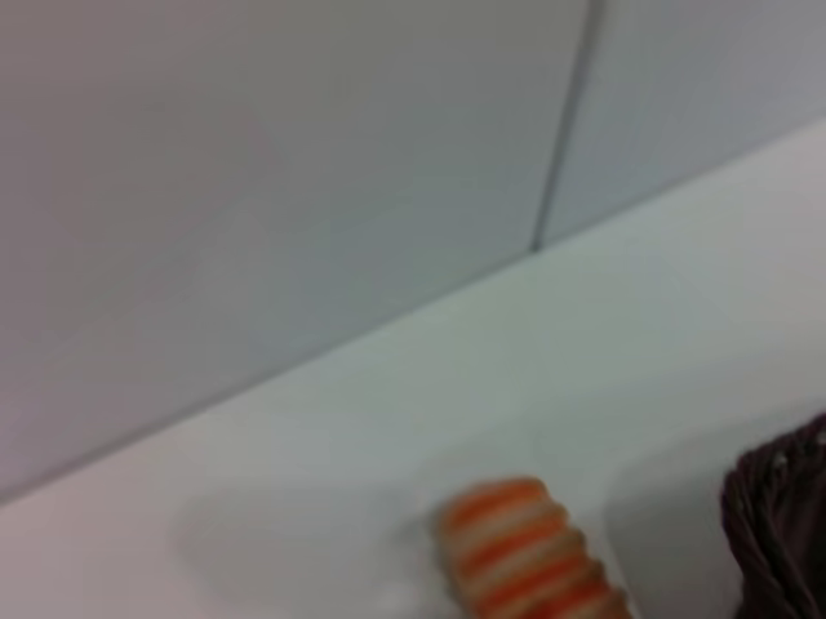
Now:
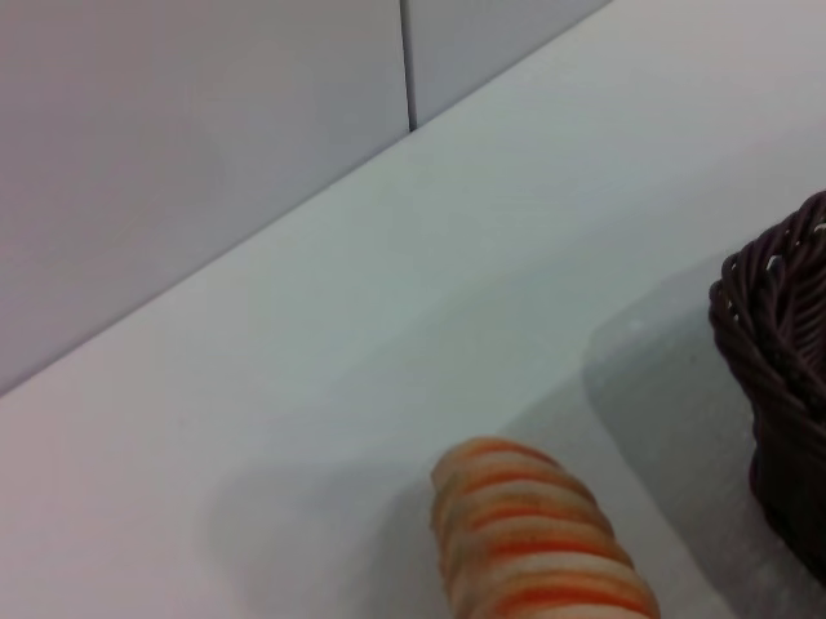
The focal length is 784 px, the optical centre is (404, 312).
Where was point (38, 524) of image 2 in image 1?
[185, 530]
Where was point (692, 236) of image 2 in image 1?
[759, 369]
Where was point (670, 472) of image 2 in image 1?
[721, 572]
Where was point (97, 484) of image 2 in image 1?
[236, 503]
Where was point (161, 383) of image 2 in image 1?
[295, 425]
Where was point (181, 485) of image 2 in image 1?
[306, 515]
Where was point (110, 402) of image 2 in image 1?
[251, 435]
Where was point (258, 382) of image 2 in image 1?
[377, 437]
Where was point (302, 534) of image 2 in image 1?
[405, 574]
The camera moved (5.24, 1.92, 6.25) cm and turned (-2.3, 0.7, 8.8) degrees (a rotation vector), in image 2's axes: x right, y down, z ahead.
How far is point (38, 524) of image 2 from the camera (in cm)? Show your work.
In image 1: (185, 530)
Lens distortion: small
Without the rotation = (185, 530) rotated by (2.3, -0.7, -8.8) degrees = (210, 528)
Parallax in x = 210 - 38 = 172 px
Pixels from centre = 210 - 404 = -194 px
Depth = (focal length * move right - pixels from centre * move ahead) / parallax = (784 * 5.24 - (-194) * 6.25) / 172 = (4108.16 - (-1212.5)) / 172 = 5320.66 / 172 = 30.9 cm
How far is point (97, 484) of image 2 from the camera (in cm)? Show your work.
In image 1: (236, 503)
Lens distortion: small
Without the rotation = (236, 503) rotated by (2.3, -0.7, -8.8) degrees = (256, 494)
Parallax in x = 256 - 97 = 159 px
Pixels from centre = 256 - 404 = -148 px
Depth = (focal length * move right - pixels from centre * move ahead) / parallax = (784 * 5.24 - (-148) * 6.25) / 159 = (4108.16 - (-925)) / 159 = 5033.16 / 159 = 31.7 cm
